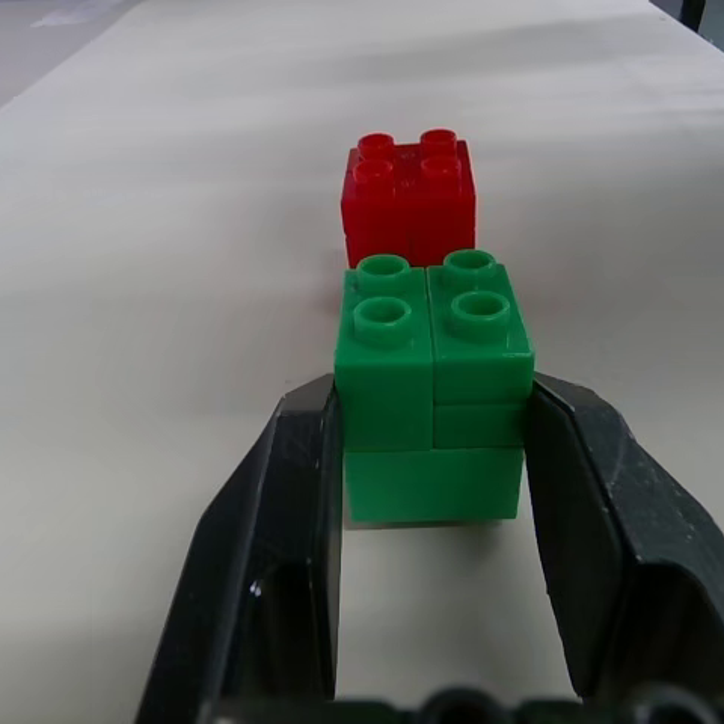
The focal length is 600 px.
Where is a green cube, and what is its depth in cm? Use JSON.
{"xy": [383, 353], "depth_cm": 9.2}
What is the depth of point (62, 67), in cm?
37.4
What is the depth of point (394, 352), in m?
0.092
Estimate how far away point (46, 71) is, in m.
0.370
